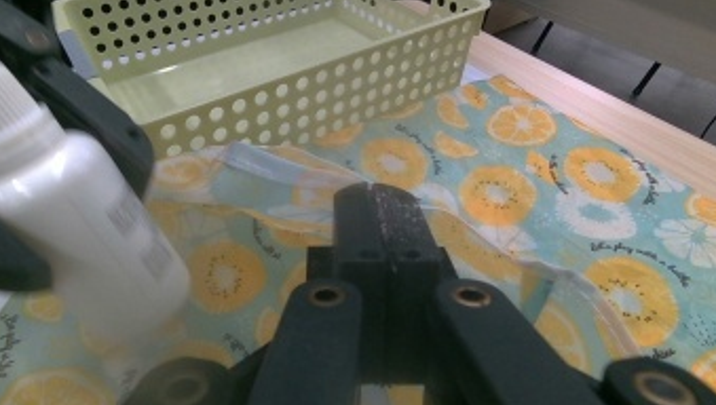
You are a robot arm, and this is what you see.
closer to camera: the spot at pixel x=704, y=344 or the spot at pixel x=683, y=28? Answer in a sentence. It's the spot at pixel x=704, y=344.
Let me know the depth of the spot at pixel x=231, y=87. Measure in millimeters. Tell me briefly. 411 millimetres.
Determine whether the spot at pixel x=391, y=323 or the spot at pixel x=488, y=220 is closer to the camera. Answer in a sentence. The spot at pixel x=391, y=323 is closer.
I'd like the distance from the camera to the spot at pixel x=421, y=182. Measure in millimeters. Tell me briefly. Roughly 321 millimetres from the viewpoint.
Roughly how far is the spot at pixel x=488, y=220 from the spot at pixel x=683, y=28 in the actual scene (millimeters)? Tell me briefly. 1295 millimetres or so.
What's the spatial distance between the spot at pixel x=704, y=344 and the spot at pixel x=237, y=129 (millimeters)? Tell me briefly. roughly 278 millimetres
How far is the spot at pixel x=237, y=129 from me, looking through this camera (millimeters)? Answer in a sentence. The camera is 285 millimetres from the spot at pixel x=237, y=129.
